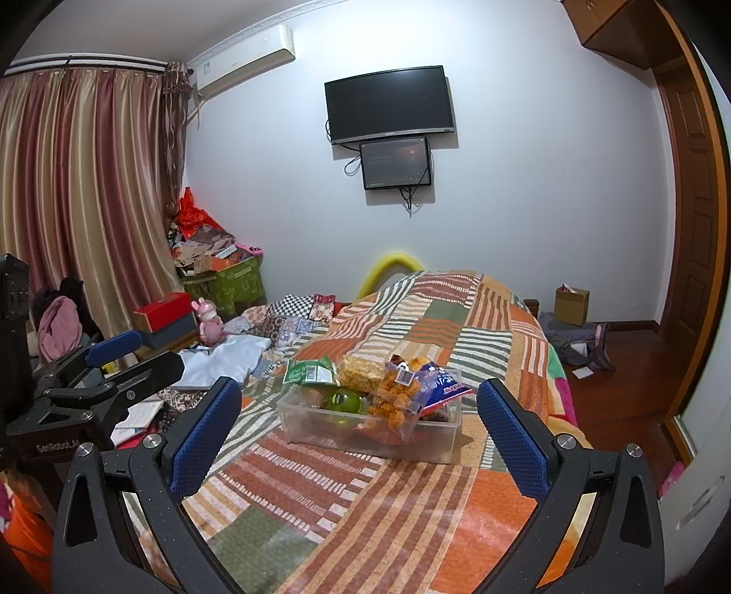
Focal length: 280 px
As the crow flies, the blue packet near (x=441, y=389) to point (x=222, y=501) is 33.0 cm.
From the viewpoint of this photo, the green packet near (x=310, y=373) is 39.2 cm away.
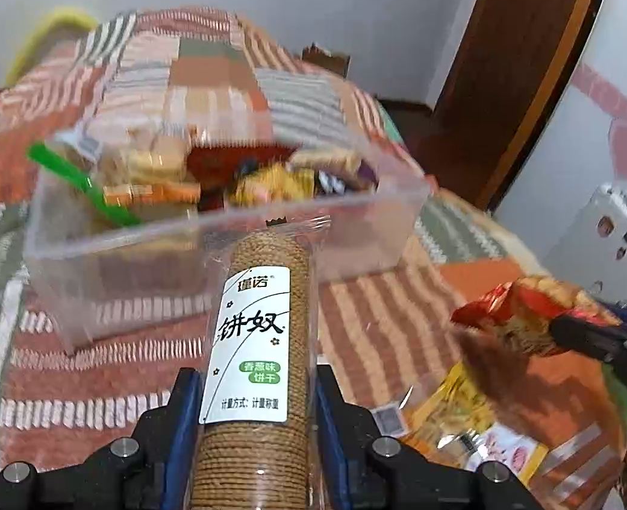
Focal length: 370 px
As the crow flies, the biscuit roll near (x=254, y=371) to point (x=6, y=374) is 17.4 cm.
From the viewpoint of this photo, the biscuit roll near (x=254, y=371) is 10.0 cm away.
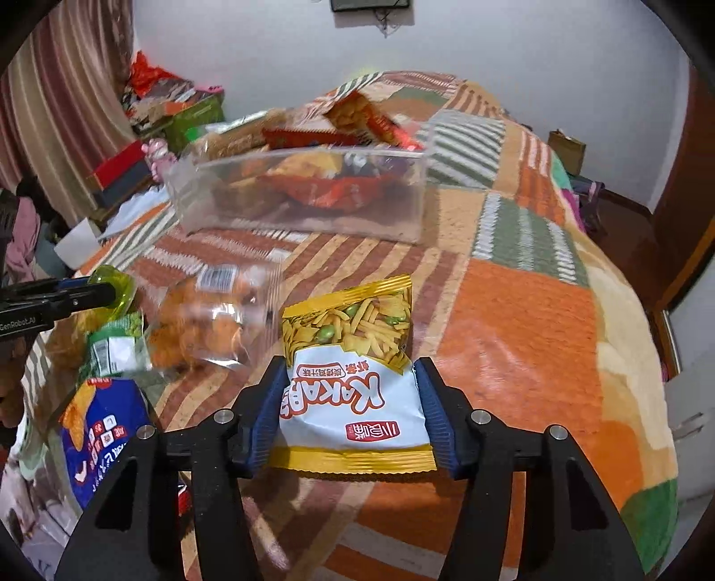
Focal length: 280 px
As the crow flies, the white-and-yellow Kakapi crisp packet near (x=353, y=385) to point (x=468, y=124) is 43.0 cm.
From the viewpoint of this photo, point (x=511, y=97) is 100.1 cm away.
